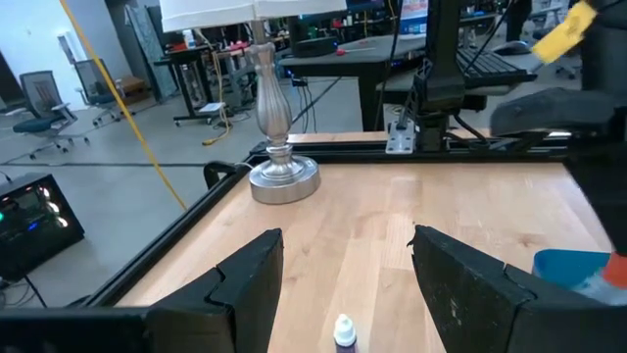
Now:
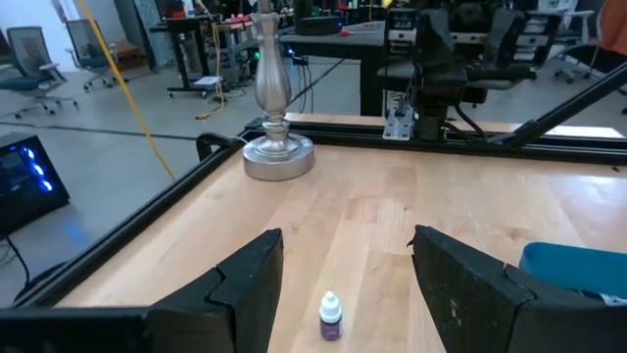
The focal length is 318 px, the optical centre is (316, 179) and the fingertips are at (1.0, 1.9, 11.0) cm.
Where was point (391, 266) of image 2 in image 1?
[404, 282]
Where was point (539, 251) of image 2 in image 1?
[551, 258]
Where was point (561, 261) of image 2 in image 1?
[575, 267]
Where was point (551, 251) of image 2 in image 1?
[563, 257]
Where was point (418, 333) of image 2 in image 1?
[435, 350]
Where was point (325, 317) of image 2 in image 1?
[340, 341]
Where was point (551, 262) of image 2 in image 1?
[563, 268]
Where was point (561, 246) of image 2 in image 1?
[573, 251]
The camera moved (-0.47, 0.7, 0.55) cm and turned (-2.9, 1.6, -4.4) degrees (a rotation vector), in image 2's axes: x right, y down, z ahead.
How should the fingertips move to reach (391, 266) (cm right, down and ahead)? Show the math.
In image 1: (404, 282)
Lens distortion: small
Without the rotation = (404, 282) rotated by (2.9, -1.6, 4.4) degrees = (386, 270)
Shift in x = 386 - 391 = -5 px, too small to triangulate
Depth by eye ~ 35.1 cm
Right of the camera = (x - centre x) * depth / focal length = (391 - 316) * 35.1 / 318 = 8.3 cm
Down from the camera = (y - centre y) * depth / focal length = (266 - 179) * 35.1 / 318 = 9.6 cm
Offset = (right, down, depth) - fingertips = (8.3, 9.6, 35.1) - (1.0, 1.9, 11.0) = (7.3, 7.7, 24.1) cm
Is that point where the fingertips would close? no
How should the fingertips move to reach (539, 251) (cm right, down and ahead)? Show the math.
In image 1: (551, 258)
Lens distortion: small
Without the rotation = (551, 258) rotated by (2.9, -1.6, 4.4) degrees = (529, 257)
Shift in x = 529 - 539 = -10 px
Pixels from centre = 529 - 316 = 213 px
Depth = (focal length * move right - pixels from centre * move ahead) / shift = (318 * (-0.47) - 213 * 0.55) / (-10) = (-149.46 - 117.15) / (-10) = -266.61 / (-10) = 26.7 cm
Right of the camera ~ 19.0 cm
Down from the camera ~ 6.1 cm
Offset = (right, down, depth) - fingertips = (19.0, 6.1, 26.7) - (1.0, 1.9, 11.0) = (18.0, 4.2, 15.7) cm
Is that point where the fingertips would close? no
